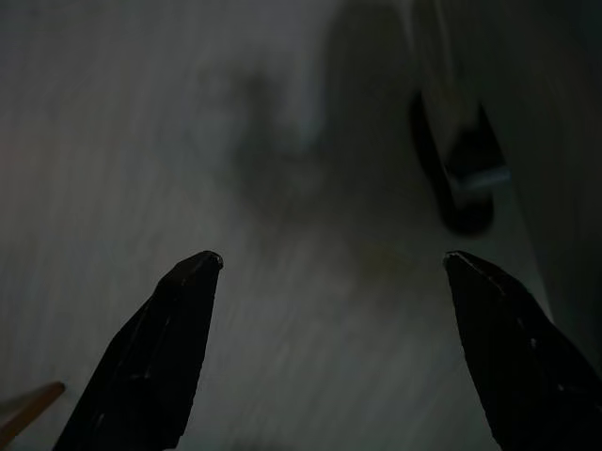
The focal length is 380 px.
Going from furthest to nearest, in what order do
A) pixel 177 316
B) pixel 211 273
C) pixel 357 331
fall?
pixel 357 331 > pixel 211 273 > pixel 177 316

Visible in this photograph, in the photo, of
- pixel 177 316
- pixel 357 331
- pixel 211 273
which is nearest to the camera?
pixel 177 316

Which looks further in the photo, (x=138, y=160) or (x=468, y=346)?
(x=138, y=160)

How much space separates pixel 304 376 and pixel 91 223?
0.37m

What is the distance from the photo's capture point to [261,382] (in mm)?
534

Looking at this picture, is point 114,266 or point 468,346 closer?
point 468,346

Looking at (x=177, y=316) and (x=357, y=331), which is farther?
(x=357, y=331)

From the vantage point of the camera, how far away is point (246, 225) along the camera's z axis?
52.6 cm

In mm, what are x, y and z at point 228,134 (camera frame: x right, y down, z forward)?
(-103, -123, 527)

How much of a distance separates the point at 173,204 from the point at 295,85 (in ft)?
0.77

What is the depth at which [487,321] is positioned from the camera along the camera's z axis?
0.09 metres

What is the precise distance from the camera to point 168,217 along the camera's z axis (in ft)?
1.76

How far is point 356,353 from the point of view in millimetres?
509

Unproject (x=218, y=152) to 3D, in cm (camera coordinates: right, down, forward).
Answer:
(-11.7, -9.9, 52.9)

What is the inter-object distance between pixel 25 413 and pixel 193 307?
2.109 ft

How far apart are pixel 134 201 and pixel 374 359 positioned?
396mm

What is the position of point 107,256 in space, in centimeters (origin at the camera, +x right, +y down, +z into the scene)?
(-28.0, 4.7, 54.7)

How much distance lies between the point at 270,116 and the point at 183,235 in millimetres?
203

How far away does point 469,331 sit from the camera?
0.10 m

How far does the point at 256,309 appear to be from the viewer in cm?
52.8

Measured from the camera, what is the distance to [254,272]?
52.5 centimetres

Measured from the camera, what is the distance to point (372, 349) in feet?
1.66

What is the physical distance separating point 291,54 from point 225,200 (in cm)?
21.6
